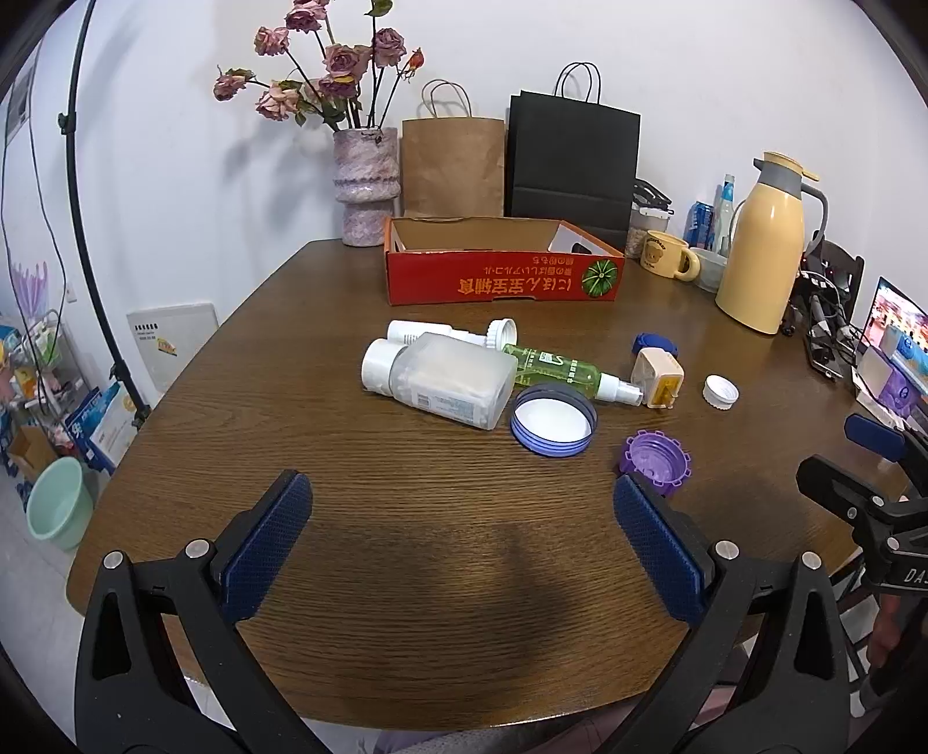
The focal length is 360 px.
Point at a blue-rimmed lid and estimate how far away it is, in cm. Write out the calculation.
Pixel: (552, 420)
Opposite edges: (513, 406), (593, 433)
Apparent size = √((593 - 513)² + (433 - 406)²) = 84 px
Actual size ≈ 6.7 cm
Depth = focal length × actual size / apparent size = 360 × 6.7 / 84 = 28.7 cm
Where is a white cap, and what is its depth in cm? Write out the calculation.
Pixel: (381, 354)
Opposite edges: (373, 391), (388, 340)
Apparent size = √((388 - 373)² + (391 - 340)²) = 53 px
Actual size ≈ 4.1 cm
Depth = focal length × actual size / apparent size = 360 × 4.1 / 53 = 27.8 cm
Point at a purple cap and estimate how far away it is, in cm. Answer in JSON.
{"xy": [652, 454], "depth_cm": 22.7}
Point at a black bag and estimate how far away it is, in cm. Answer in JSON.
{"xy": [572, 153], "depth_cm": 55.7}
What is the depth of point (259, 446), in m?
0.23
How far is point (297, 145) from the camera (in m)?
0.60
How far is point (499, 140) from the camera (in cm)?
58.9
